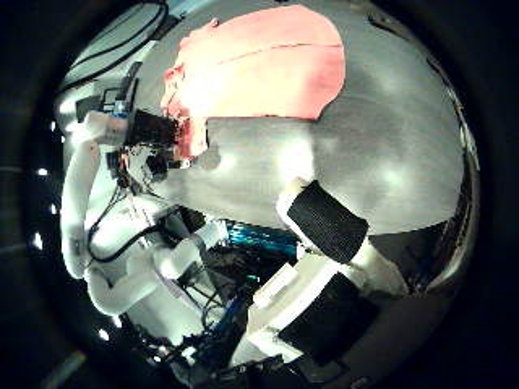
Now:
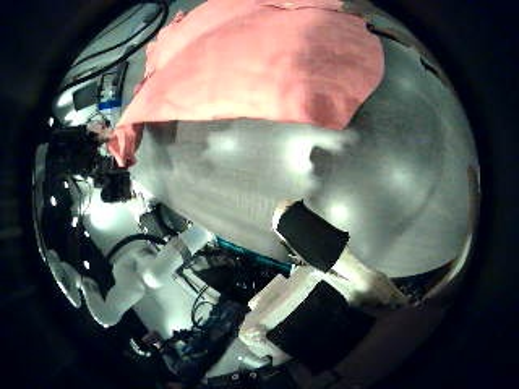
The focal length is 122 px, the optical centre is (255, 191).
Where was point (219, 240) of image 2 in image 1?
[231, 236]
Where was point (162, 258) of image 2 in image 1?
[181, 250]
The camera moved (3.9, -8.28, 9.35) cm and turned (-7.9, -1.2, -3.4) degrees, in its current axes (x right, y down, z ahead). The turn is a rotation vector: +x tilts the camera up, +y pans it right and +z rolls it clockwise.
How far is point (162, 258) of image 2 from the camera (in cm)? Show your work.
In image 1: (181, 250)
Lens distortion: too large to triangulate
Estimated depth: about 31.7 cm
